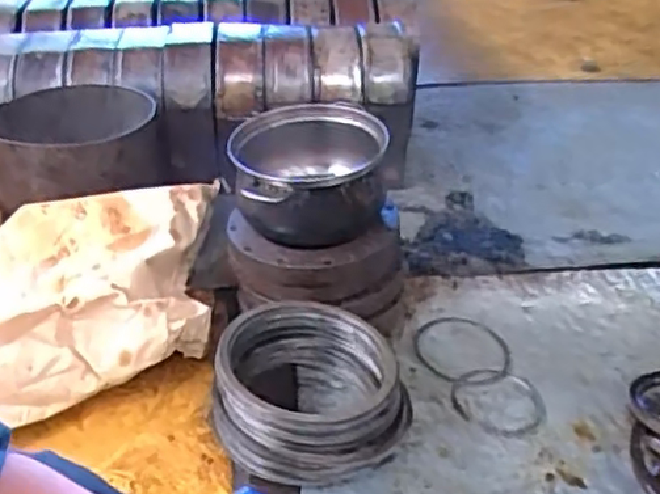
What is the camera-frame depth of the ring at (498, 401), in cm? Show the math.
Edges: (452, 405), (545, 405)
Physical span across the view ~ 11.9 cm
Span in pixels = 545 - 452 = 93 px
Focal length ~ 800 px
Depth = focal length * physical span / span in pixels = 800 * 11.9 / 93 = 102.4 cm
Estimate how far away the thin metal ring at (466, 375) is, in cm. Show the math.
Edges: (413, 351), (511, 351)
Physical span across the view ~ 13.5 cm
Span in pixels = 511 - 413 = 98 px
Depth = focal length * physical span / span in pixels = 800 * 13.5 / 98 = 110.2 cm
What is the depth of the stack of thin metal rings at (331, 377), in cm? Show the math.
Edges: (212, 396), (410, 397)
Physical span across the view ~ 23.7 cm
Span in pixels = sqrt((410 - 212)**2 + (397 - 396)**2) = 198 px
Depth = focal length * physical span / span in pixels = 800 * 23.7 / 198 = 95.8 cm
